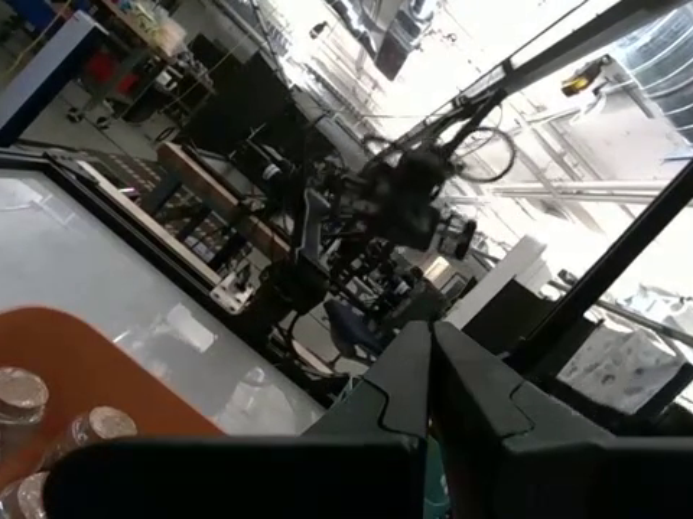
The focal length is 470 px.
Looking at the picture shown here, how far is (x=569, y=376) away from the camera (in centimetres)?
279.6

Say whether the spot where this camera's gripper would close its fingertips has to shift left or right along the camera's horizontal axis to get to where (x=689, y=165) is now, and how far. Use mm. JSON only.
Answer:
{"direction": "right", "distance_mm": 524}

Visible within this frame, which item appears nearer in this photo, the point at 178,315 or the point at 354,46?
the point at 178,315

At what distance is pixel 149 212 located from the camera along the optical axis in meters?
1.706

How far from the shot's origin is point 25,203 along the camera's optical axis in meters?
0.575

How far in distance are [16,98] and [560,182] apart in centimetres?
409.0

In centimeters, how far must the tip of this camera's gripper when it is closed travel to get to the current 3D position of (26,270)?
48.8

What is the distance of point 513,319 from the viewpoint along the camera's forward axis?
12.020ft

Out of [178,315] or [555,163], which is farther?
[555,163]

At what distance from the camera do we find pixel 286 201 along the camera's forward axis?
1.783 meters

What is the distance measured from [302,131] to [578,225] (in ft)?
9.672

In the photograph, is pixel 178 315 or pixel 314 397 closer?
pixel 178 315

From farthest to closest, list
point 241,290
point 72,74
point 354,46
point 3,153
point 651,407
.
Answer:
1. point 354,46
2. point 72,74
3. point 651,407
4. point 241,290
5. point 3,153

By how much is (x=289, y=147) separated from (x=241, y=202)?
5.495 feet

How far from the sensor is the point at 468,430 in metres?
0.072

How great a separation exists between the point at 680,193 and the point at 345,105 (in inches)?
179.20

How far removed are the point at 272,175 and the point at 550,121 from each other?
3.279m

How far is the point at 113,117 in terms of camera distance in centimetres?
472.4

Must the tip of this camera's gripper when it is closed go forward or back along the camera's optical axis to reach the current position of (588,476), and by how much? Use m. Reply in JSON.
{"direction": "back", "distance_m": 0.071}

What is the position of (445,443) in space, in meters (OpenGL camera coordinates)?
(0.019, -0.035, -0.086)

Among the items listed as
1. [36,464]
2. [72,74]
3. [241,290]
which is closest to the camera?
[36,464]

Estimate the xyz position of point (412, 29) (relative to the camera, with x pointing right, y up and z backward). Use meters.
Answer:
(0.595, 2.070, -4.164)

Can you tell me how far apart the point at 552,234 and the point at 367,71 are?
2538 millimetres

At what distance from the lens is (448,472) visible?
0.086m

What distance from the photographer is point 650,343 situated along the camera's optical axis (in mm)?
2441

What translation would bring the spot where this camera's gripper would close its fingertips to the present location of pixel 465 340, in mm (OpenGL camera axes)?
(3, 4, 17)

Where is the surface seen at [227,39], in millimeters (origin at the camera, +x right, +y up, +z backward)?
(-1178, 2200, -4794)
